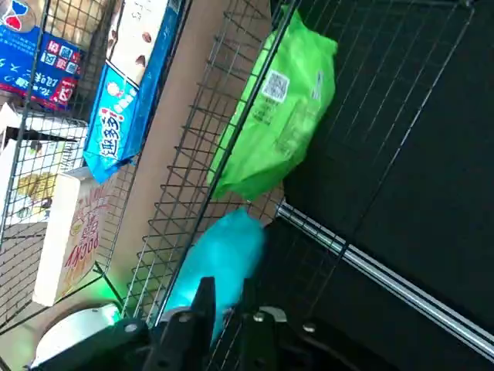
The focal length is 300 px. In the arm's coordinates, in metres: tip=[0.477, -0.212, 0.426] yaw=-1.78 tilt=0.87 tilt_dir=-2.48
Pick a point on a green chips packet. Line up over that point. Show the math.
Green chips packet: at (281, 115)
Where the gripper would land: (83, 142)
Gap right in the picture ≈ 0.077 m
Gap up in the picture ≈ 0.062 m
Picture right, in the arm's axes = (cos(yaw), sin(yaw)) = (cos(-1.78), sin(-1.78)) = (-0.208, -0.978)
Picture up, in the arm's axes = (-sin(yaw), cos(yaw)) = (0.978, -0.208)
Move = gap right × picture right + gap up × picture up = 0.077 × (-0.208, -0.978) + 0.062 × (0.978, -0.208) = (0.045, -0.088) m
Target = tip + move = (0.477, -0.212) + (0.045, -0.088) = (0.522, -0.300) m
Length of the move = √(0.045² + (-0.088)²) = 0.099 m
Already lined up (within 0.02 m)? 0.099 ≥ 0.02, so no
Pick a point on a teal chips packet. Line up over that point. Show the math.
Teal chips packet: at (219, 260)
Where the gripper would land: (83, 142)
Gap right in the picture ≈ 0.028 m
Gap up in the picture ≈ -0.040 m
Picture right, in the arm's axes = (cos(yaw), sin(yaw)) = (cos(-1.78), sin(-1.78)) = (-0.208, -0.978)
Picture up, in the arm's axes = (-sin(yaw), cos(yaw)) = (0.978, -0.208)
Move = gap right × picture right + gap up × picture up = 0.028 × (-0.208, -0.978) + (-0.040) × (0.978, -0.208) = (-0.045, -0.019) m
Target = tip + move = (0.477, -0.212) + (-0.045, -0.019) = (0.432, -0.231) m
Length of the move = √((-0.045)² + (-0.019)²) = 0.049 m
Already lined up (within 0.02 m)? 0.049 ≥ 0.02, so no
